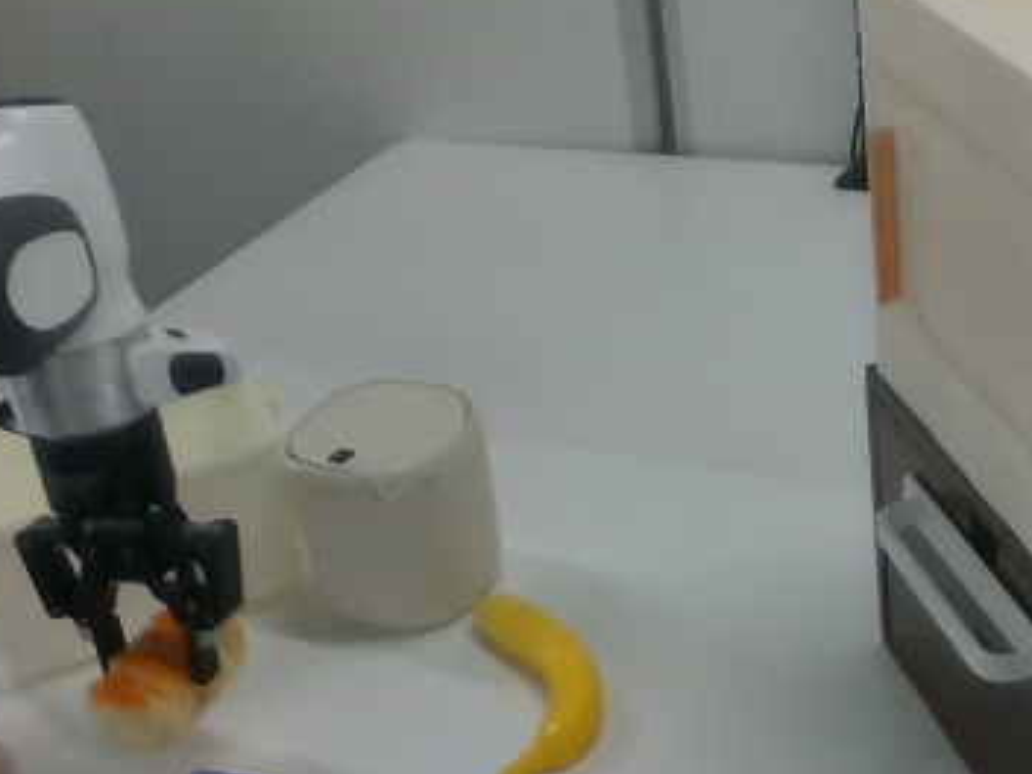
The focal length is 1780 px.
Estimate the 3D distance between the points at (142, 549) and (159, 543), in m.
0.012
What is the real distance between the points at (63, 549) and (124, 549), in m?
0.065
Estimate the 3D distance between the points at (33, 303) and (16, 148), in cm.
9.1
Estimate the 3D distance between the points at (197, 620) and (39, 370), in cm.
18.0
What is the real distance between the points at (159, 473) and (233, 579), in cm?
7.8
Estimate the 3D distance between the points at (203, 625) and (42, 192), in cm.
27.7
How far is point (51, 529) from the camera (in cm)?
108.0
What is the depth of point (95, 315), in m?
0.980
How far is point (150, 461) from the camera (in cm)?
103.2
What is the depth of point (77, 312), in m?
0.930
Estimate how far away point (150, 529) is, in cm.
104.7
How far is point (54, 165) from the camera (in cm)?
94.2
